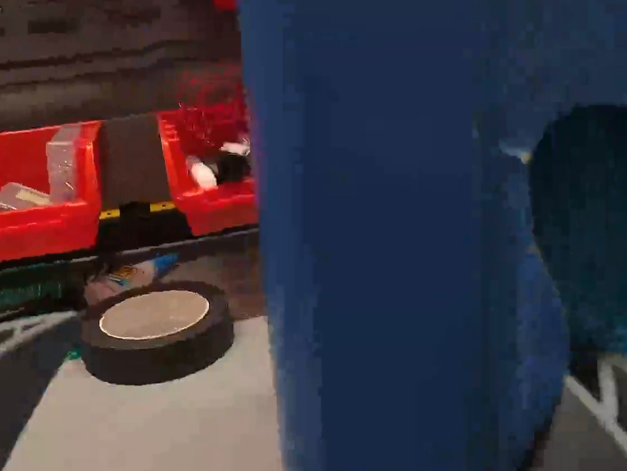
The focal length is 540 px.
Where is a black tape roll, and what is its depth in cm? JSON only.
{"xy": [157, 332], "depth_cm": 36.7}
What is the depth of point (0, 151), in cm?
45.5
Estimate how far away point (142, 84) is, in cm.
52.2
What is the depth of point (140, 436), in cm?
28.8
